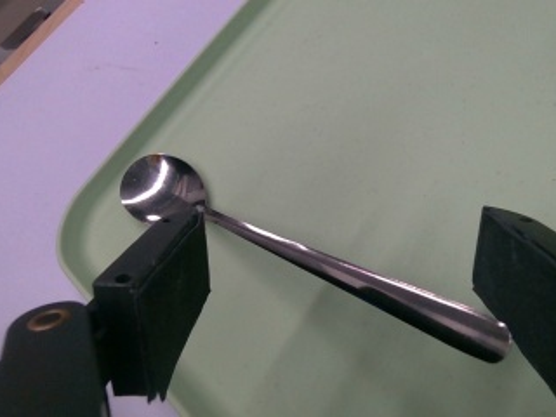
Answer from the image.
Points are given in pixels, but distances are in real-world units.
Prompt: how far is it point <431, 106> to point <270, 377>
Response: 12.8 centimetres

Prompt: Which one's further back, point <254, 306> or point <105, 297>?
Response: point <254, 306>

Prompt: Quick one: depth of point <270, 377>?
Response: 13.7 centimetres

Prompt: Which sits in front relative to the camera, point <501, 369> or point <431, 106>?
Response: point <501, 369>

Prompt: I want to know how far point <270, 308> is from point <501, 369>.
Response: 8.1 centimetres

Prompt: Could you tell me how far apart point <105, 297> and point <254, 306> really are?
Response: 8.9 centimetres

Prompt: Is point <308, 79> nearer the camera than point <270, 308>, or is it the reverse?
Response: point <270, 308>

